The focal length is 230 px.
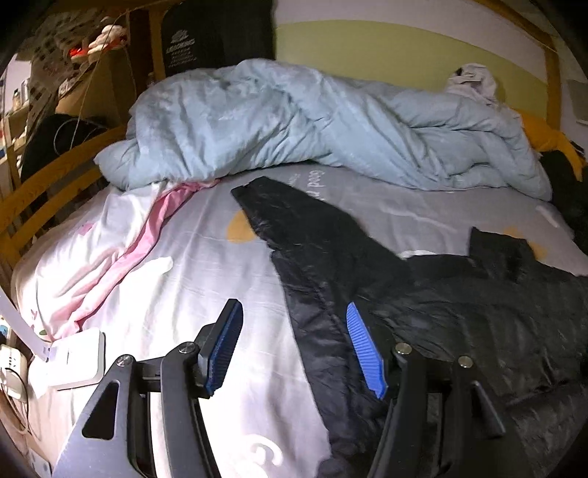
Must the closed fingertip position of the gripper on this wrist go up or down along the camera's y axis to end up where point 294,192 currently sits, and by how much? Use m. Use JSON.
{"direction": "up", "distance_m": 0.144}

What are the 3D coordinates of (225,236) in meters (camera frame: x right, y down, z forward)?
(-0.121, -0.016, 0.390)

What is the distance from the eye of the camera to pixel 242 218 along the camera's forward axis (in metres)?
0.433

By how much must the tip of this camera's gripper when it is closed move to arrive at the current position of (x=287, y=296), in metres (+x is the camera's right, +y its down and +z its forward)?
(-0.006, 0.023, 0.122)

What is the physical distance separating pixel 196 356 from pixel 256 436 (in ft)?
0.496

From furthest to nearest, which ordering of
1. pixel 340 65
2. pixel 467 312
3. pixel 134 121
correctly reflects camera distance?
1. pixel 340 65
2. pixel 134 121
3. pixel 467 312

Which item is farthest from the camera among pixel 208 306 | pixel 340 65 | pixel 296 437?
pixel 340 65

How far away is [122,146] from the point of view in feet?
1.287

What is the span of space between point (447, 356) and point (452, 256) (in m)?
0.168

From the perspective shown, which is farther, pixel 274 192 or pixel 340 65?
pixel 340 65

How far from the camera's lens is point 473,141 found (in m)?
0.439

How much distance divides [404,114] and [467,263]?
0.442 m

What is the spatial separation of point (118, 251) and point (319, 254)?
373 millimetres

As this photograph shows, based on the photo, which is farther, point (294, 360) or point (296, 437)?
point (294, 360)

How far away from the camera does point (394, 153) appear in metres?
0.444

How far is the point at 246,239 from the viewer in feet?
1.241

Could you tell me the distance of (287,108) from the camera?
0.501 metres

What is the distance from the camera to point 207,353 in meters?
0.072

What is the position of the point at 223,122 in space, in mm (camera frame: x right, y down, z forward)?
(-166, -295, 471)

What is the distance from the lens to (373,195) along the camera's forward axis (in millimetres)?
479

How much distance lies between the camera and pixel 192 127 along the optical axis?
1.521ft

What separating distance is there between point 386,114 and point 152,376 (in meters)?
0.579

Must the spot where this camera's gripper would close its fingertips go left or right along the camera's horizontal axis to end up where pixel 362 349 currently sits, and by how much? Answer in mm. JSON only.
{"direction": "right", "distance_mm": 30}

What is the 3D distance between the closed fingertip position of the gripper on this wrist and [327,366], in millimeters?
100

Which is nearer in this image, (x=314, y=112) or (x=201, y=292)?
(x=201, y=292)

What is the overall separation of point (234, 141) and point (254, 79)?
0.220 m

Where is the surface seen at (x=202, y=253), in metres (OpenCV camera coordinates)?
(-0.150, 0.014, 0.353)
